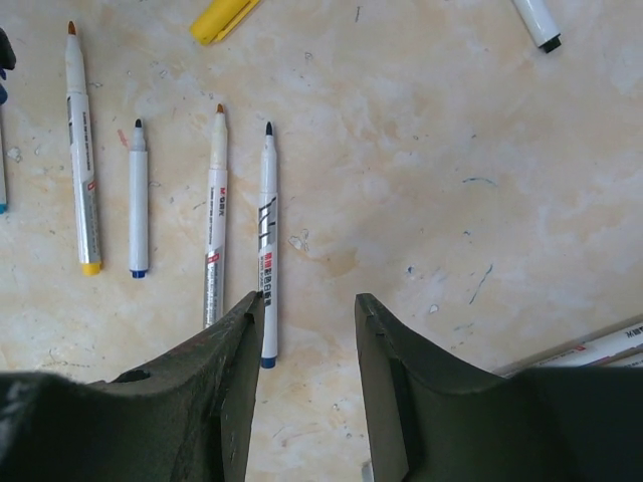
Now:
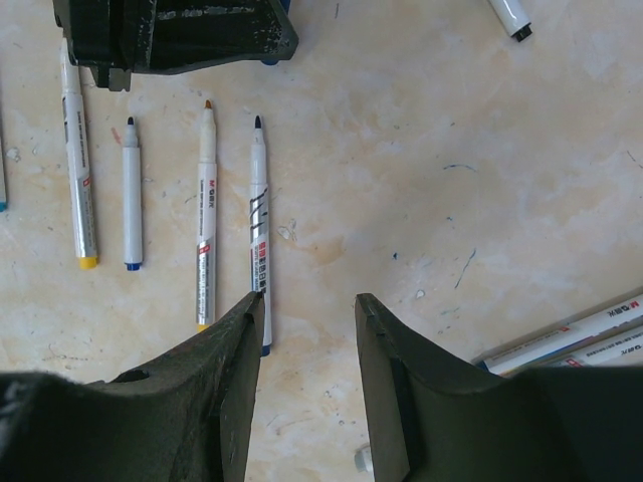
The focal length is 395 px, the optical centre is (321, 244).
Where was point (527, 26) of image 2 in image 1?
[557, 37]
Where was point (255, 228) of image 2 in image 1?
[263, 237]
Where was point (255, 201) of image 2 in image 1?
[264, 209]
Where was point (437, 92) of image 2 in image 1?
[459, 103]
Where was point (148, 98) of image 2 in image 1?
[157, 100]
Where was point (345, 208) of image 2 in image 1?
[359, 219]
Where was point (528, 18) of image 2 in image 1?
[558, 29]
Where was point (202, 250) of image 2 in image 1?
[211, 259]
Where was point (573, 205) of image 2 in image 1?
[594, 222]
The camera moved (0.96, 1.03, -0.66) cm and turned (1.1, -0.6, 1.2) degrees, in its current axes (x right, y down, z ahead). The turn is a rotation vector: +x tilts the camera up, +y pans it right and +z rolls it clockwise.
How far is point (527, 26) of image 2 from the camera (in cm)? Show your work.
In image 1: (557, 37)
Lens distortion: small
With the camera's turn undone = (557, 37) rotated by (-1.1, 0.6, -1.2) degrees = (556, 40)
Disparity in x = 556 - 527 = 29 px
Pixels from centre = 556 - 321 = 235 px
Depth = (focal length * move right - pixels from centre * move ahead) / disparity = (395 * 0.96 - 235 * (-0.66)) / 29 = (379.2 - (-155.1)) / 29 = 534.3 / 29 = 18.4 cm
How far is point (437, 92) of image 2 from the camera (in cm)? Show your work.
In image 1: (459, 103)
Lens distortion: small
With the camera's turn undone = (459, 103) rotated by (-1.1, 0.6, -1.2) degrees = (460, 108)
Disparity in x = 460 - 437 = 23 px
Pixels from centre = 460 - 321 = 139 px
Depth = (focal length * move right - pixels from centre * move ahead) / disparity = (395 * 0.96 - 139 * (-0.66)) / 23 = (379.2 - (-91.74)) / 23 = 470.94 / 23 = 20.5 cm
